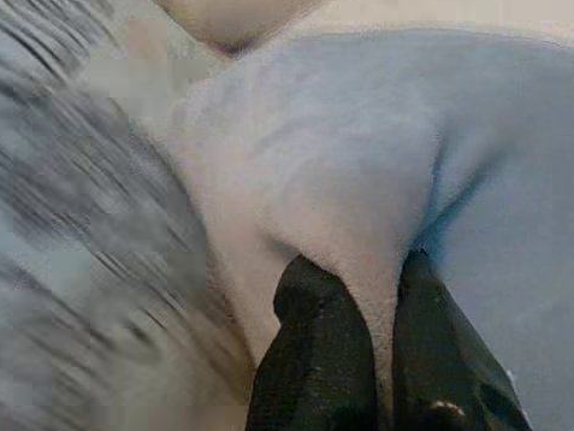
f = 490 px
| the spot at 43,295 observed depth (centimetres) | 16 |
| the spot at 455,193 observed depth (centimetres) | 11 |
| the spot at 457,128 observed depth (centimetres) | 12 |
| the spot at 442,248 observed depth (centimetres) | 10 |
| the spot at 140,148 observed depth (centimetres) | 28 |
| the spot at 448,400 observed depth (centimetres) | 6 |
